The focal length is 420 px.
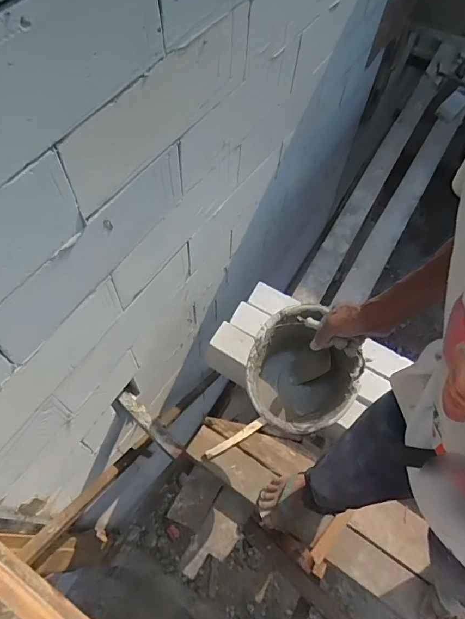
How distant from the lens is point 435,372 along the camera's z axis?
20.49 inches

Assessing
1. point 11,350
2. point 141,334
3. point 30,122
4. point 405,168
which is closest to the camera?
point 30,122

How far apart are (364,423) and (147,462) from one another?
2007mm

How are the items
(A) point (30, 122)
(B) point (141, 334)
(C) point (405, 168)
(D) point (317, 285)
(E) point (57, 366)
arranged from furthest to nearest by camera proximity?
(C) point (405, 168) → (D) point (317, 285) → (B) point (141, 334) → (E) point (57, 366) → (A) point (30, 122)

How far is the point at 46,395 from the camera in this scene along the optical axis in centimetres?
111.2

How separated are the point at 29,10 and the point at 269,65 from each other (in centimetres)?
82.1

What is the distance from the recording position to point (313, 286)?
179.1 centimetres

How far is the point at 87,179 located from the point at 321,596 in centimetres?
140.7

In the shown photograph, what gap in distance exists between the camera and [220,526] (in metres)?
1.34

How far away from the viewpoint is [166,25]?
75.1 cm

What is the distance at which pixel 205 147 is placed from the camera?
3.694 ft

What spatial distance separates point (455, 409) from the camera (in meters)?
0.35

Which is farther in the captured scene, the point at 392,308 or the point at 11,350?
the point at 11,350

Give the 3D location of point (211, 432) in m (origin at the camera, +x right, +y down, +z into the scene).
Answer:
(-0.070, 0.407, 1.404)

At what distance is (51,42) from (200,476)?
125.4 centimetres

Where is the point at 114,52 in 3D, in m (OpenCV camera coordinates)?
(-0.207, -0.450, 0.725)

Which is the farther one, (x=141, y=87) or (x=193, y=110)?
(x=193, y=110)

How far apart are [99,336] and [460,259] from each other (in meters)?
1.03

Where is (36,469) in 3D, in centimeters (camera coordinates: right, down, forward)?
(-61.4, 50.0, 131.9)

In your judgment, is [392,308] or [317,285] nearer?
[392,308]

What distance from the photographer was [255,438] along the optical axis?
1.41 m

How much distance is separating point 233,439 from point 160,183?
0.84 m

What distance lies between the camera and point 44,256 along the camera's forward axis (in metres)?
0.81
